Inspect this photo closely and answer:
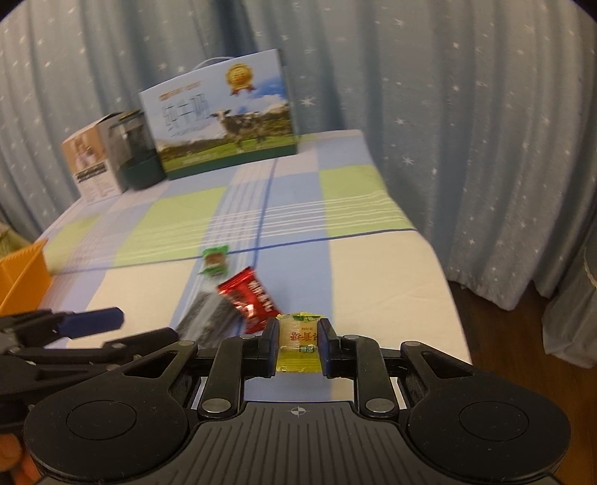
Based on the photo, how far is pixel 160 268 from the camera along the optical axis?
0.30 meters

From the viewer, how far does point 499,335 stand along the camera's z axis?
87.3 cm

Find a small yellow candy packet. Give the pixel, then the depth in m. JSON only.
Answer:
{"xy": [299, 345], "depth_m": 0.127}

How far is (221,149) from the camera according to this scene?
1.564ft

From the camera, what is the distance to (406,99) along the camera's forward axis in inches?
22.10

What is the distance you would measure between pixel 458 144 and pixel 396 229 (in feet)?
1.99

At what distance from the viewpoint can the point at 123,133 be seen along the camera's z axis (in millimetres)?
449

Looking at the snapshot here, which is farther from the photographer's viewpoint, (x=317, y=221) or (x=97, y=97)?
(x=97, y=97)

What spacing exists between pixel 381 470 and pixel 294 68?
0.70 metres

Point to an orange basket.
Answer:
(22, 276)

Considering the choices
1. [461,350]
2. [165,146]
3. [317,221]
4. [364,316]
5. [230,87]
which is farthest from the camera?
[165,146]

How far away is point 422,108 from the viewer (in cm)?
56.5

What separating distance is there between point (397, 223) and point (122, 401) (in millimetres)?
281

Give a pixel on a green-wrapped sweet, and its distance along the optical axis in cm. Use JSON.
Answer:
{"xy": [215, 261], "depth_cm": 27.2}

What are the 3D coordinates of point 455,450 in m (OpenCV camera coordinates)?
(0.031, 0.037, 0.038)

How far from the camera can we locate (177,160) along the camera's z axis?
1.607 ft

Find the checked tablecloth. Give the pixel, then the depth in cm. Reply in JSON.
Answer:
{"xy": [373, 284], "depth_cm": 22.7}

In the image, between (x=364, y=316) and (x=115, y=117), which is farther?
(x=115, y=117)

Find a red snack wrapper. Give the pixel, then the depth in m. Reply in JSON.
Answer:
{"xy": [250, 304], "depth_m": 0.210}

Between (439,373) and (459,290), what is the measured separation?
1.20 metres

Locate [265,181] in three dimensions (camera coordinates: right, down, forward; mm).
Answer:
(-49, -118, 413)

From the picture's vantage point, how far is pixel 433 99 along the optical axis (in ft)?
1.77
